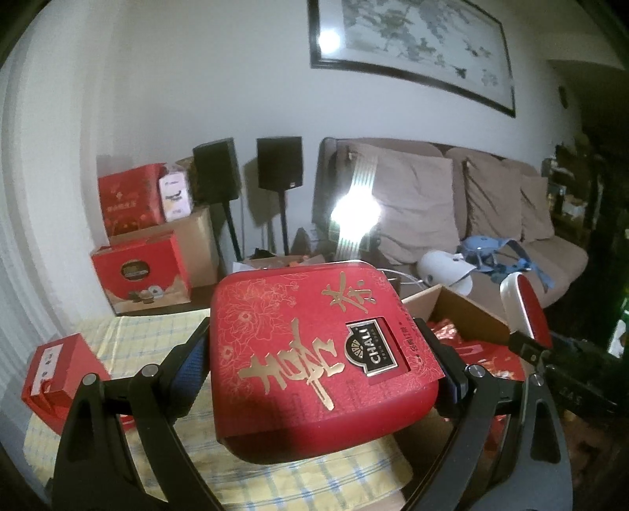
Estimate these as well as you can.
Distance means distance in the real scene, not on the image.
distance from the spot at pixel (186,183) to the spot at pixel (363,192): 60 cm.
depth to the spot at pixel (156,142): 89 cm.
nearer the camera, the spot at pixel (251,99) or the spot at pixel (186,183): The spot at pixel (186,183).
